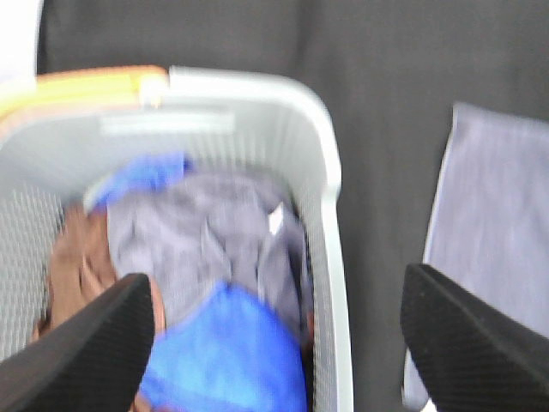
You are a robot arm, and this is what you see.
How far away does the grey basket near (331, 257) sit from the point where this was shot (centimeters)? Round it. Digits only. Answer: 31
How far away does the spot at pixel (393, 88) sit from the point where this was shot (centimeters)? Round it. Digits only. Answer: 53
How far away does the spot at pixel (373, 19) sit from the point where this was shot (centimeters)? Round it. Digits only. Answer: 56
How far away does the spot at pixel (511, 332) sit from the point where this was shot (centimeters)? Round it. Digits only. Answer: 8
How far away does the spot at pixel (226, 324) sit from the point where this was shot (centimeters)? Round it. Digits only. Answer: 39
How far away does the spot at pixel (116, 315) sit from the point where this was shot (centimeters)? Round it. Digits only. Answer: 9
